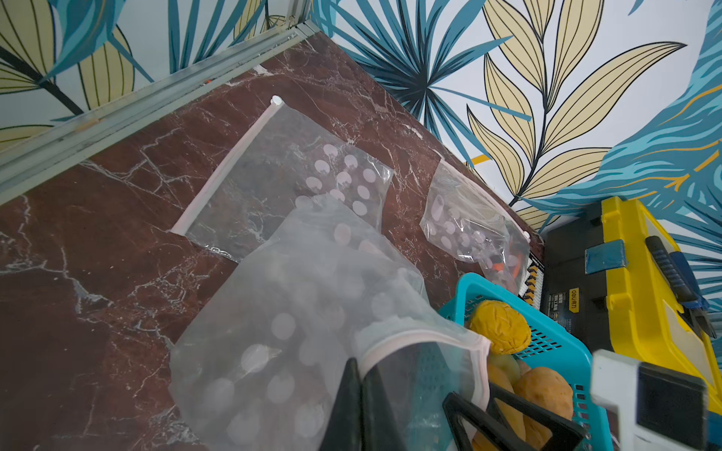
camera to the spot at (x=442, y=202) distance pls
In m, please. 0.494 metres
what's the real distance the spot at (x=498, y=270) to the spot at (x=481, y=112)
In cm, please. 32.0 centimetres
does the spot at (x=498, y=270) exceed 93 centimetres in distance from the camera nope
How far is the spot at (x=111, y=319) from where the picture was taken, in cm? 23.1 centimetres
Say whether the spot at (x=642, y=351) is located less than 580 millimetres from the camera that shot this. yep
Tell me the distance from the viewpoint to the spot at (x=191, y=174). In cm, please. 31.1 centimetres
